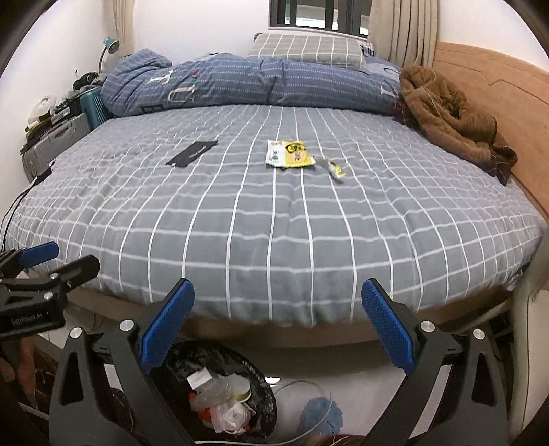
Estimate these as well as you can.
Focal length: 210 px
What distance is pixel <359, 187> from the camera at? Around 330 mm.
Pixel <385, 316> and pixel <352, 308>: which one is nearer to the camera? Pixel <385, 316>.
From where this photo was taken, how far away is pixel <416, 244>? Around 239 mm.
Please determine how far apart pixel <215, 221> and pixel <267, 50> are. Around 1069 mm.
